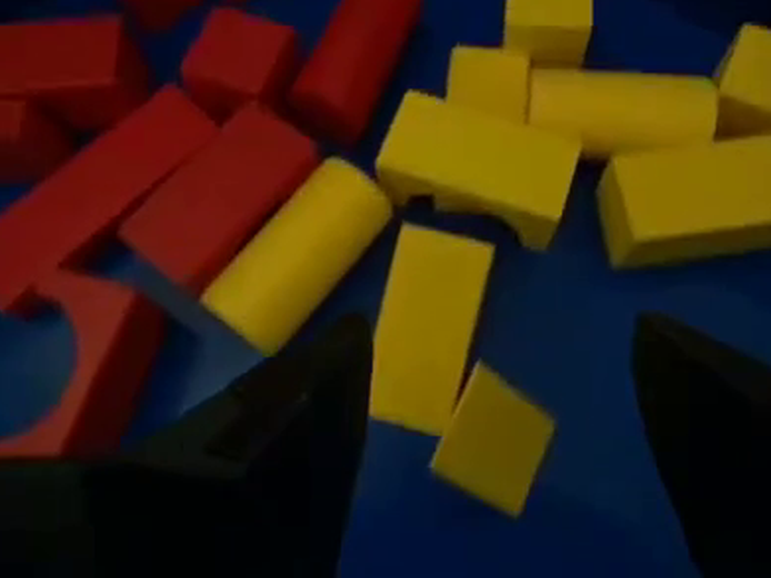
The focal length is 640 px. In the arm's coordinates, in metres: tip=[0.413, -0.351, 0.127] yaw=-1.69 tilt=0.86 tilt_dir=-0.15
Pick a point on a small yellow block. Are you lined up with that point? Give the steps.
Small yellow block: at (490, 450)
Spot straight below the gripper: (467, 432)
Error right in the image ≈ 0.008 m
Error up in the image ≈ -0.004 m
Image right, in the arm's axes = (cos(yaw), sin(yaw)) = (cos(-1.69), sin(-1.69)) = (-0.119, -0.993)
Image up, in the arm's axes = (-sin(yaw), cos(yaw)) = (0.993, -0.119)
Move = error right × image right + error up × image up = 0.008 × (-0.119, -0.993) + (-0.004) × (0.993, -0.119) = (-0.005, -0.007) m
New position = tip + move = (0.413, -0.351) + (-0.005, -0.007) = (0.408, -0.358) m
Length of the move = √((-0.005)² + (-0.007)²) = 0.009 m
Lined up (within 0.02 m)? 0.009 < 0.02, so yes
